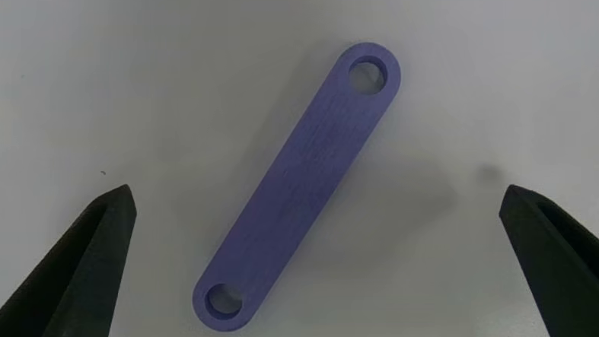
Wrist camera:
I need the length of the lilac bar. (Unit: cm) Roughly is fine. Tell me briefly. 9 cm.
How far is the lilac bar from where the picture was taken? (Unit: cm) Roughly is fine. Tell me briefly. It's about 13 cm away.
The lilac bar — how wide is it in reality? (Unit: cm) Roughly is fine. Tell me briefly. I'd estimate 2 cm.
